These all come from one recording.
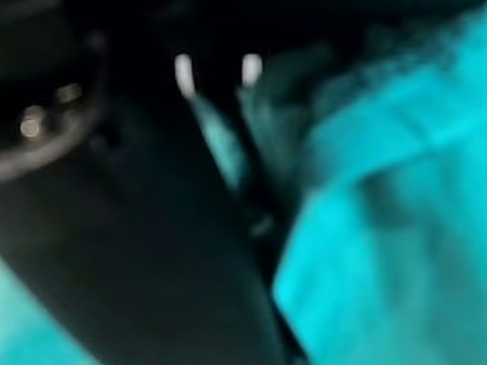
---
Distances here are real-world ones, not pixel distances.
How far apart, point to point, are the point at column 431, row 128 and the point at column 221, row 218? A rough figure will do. approximately 4 centimetres
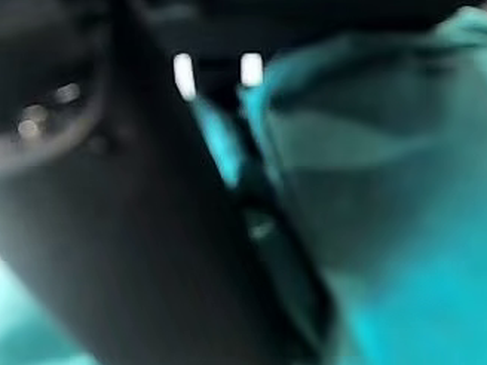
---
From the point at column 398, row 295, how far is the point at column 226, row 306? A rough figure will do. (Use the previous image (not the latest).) approximately 3 centimetres
